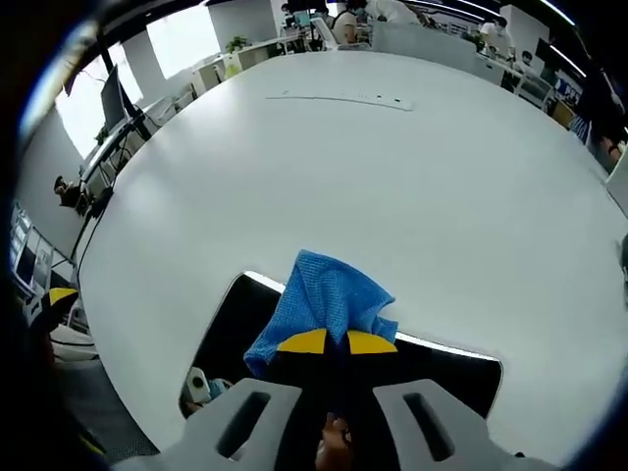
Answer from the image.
<question>Along the viewing direction, how far away is the spot at pixel x=300, y=195? Roughly is fine.</question>
<answer>Roughly 0.20m</answer>
<question>Out of the spot at pixel x=349, y=176 and the spot at pixel x=329, y=340, which one is the farther away?</question>
<answer>The spot at pixel x=349, y=176</answer>
<question>How far into the scene is the spot at pixel x=317, y=312, counting from the camera? Roughly is fine.</question>
<answer>Roughly 0.12m</answer>
<question>What's the range from the camera to the spot at pixel x=447, y=274? Roughly is fine.</question>
<answer>Roughly 0.14m</answer>
<question>Tell me how far into the scene the spot at pixel x=394, y=231 sits, measured from the camera. Roughly is fine.</question>
<answer>Roughly 0.17m</answer>
<question>Estimate how far from the lens the spot at pixel x=461, y=116 is. Roughly is fine.</question>
<answer>Roughly 0.27m</answer>
<question>In three-dimensional space, how far apart are the spot at pixel x=447, y=274 and the spot at pixel x=300, y=195? Roughly is fine.</question>
<answer>Roughly 0.15m</answer>
<question>what is distance between the spot at pixel x=329, y=340 and the spot at pixel x=317, y=312
Roughly is fine.</question>
<answer>Roughly 0.02m</answer>
